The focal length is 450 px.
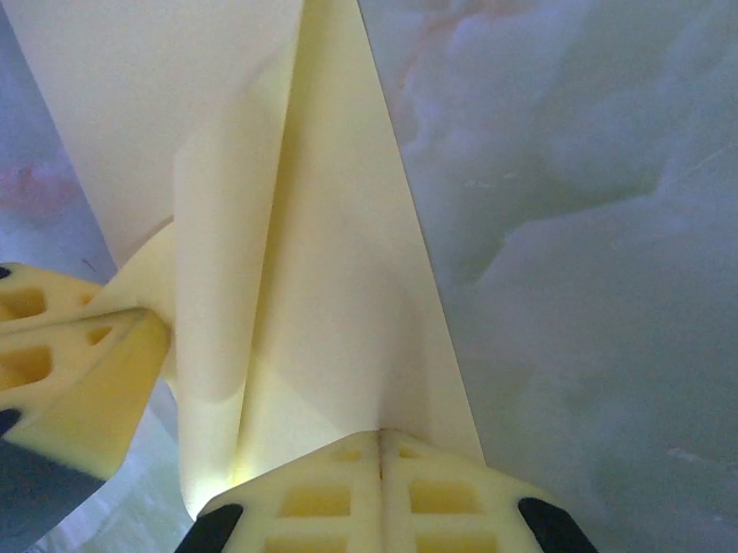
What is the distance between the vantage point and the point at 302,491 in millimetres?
71

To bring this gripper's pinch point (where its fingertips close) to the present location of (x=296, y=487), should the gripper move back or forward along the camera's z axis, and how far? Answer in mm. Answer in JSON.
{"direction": "back", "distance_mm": 22}

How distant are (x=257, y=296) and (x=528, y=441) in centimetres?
6.1

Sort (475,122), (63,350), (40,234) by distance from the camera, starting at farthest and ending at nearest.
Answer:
(40,234) > (63,350) > (475,122)

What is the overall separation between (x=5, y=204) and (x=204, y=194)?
0.13 meters

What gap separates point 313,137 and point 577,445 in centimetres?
6.6

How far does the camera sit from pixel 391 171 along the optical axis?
2.81 inches

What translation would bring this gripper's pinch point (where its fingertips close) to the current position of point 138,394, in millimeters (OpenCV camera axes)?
(-60, -7, 18)

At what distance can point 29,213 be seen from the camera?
0.510ft

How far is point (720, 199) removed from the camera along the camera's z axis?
0.164ft

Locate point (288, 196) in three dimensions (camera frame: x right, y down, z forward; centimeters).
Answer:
(-1.6, -1.5, 8.4)

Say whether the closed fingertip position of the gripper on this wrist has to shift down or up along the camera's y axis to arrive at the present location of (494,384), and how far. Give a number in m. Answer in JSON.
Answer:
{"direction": "up", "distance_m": 0.019}

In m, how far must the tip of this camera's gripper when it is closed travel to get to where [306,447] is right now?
0.02

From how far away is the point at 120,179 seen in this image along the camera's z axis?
0.381 feet

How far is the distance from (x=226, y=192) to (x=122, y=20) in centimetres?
4.8

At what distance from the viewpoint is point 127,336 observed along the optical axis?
0.10 m

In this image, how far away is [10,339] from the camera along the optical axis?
0.318 feet

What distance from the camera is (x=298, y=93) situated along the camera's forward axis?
0.247 feet

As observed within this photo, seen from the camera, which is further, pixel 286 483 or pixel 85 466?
pixel 85 466

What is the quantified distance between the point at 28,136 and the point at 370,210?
126mm

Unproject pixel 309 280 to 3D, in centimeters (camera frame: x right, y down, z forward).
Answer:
(-1.2, 0.1, 8.8)

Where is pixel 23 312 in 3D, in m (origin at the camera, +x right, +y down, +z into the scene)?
(-0.087, 0.009, 0.111)

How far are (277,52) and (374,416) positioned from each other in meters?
0.07

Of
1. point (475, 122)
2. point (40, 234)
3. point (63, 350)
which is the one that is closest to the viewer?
point (475, 122)

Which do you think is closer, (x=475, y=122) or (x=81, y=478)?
(x=475, y=122)

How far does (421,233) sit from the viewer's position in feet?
0.24
